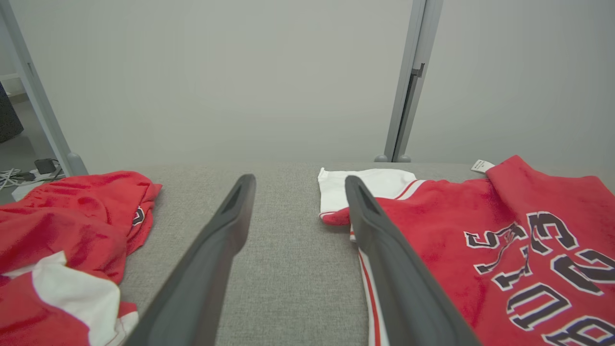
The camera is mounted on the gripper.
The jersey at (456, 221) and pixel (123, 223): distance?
Close to 0.357 m.
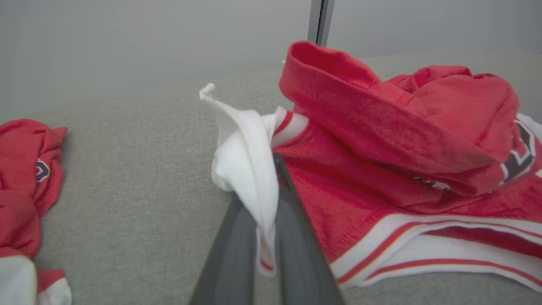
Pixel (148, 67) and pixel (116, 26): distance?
Close to 0.112 m.
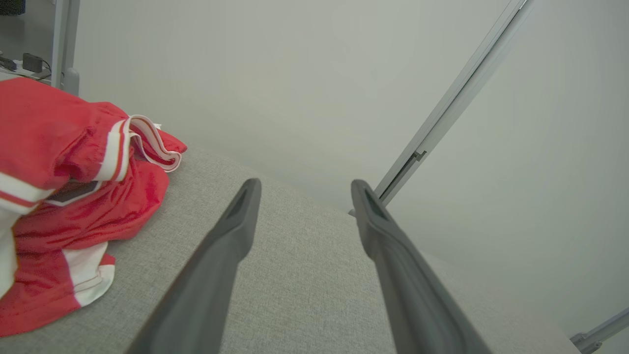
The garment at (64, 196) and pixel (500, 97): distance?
Close to 0.829 m.
